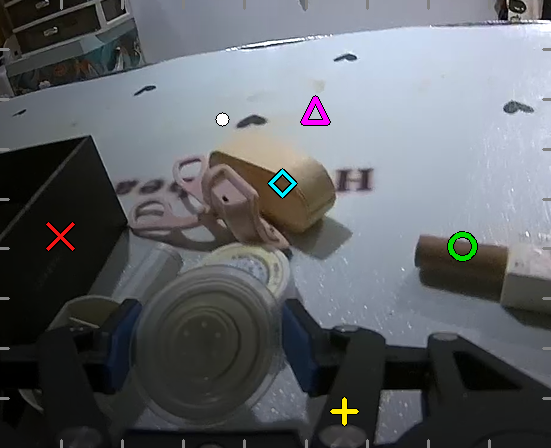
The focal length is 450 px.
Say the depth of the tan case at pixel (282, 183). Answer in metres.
0.24
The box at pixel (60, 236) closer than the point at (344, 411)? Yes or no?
No.
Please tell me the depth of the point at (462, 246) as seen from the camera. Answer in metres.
0.20
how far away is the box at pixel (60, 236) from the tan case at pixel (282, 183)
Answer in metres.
0.12
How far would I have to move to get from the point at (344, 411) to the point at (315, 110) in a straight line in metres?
0.35
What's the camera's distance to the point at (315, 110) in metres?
0.39
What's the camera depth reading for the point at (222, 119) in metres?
0.42
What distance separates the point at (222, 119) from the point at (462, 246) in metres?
0.28
